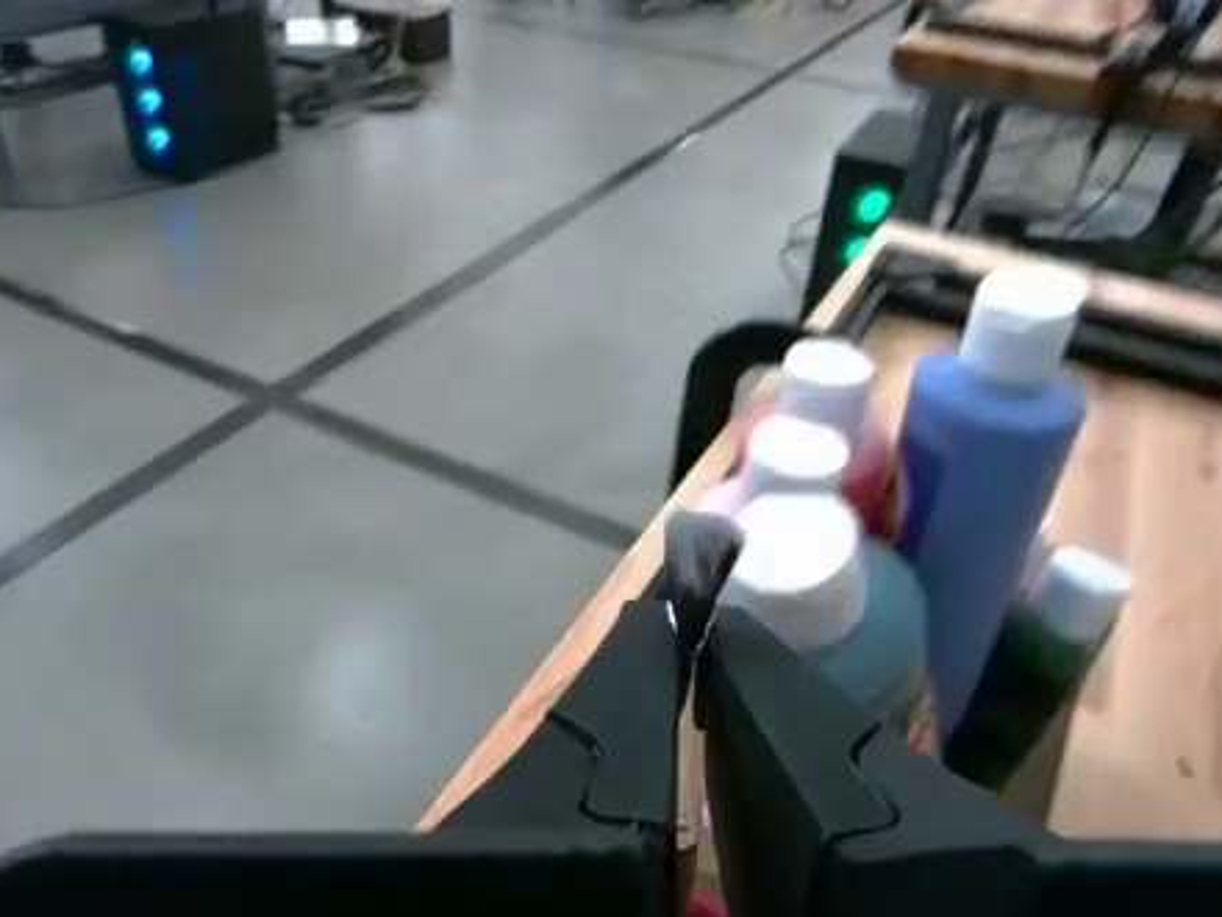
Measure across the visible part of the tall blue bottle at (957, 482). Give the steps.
Actual span ~ 4.5 cm
Endpoints: (900, 460), (1042, 516)
Span in pixels = sqrt((1042 - 900)**2 + (516 - 460)**2) = 153 px
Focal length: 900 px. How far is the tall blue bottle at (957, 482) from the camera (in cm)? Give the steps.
Depth = focal length * actual span / span in pixels = 900 * 4.5 / 153 = 26.5 cm
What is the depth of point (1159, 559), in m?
0.480
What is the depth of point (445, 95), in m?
4.024
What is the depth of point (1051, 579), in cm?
31.0
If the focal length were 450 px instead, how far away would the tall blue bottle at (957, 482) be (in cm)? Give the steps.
Depth = focal length * actual span / span in pixels = 450 * 4.5 / 153 = 13.2 cm
